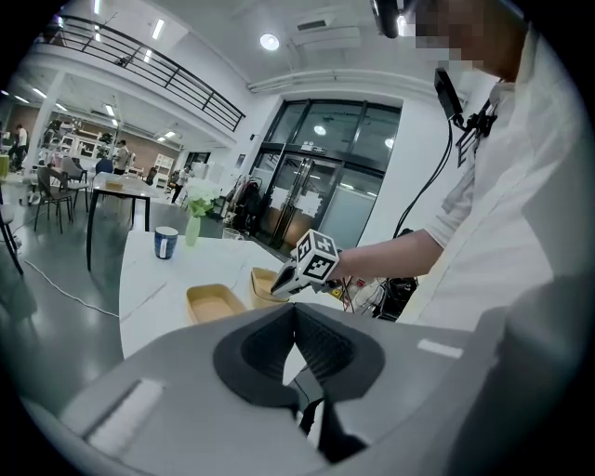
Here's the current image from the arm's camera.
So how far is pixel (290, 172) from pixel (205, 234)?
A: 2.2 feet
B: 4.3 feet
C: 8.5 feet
C: 8.5 feet
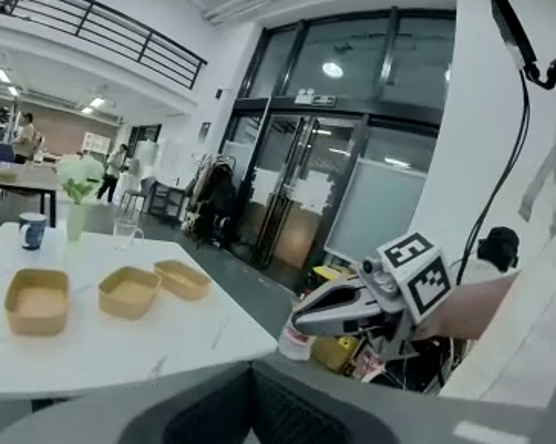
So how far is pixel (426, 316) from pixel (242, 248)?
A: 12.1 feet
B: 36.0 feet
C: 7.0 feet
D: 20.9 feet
A: 12.1 feet
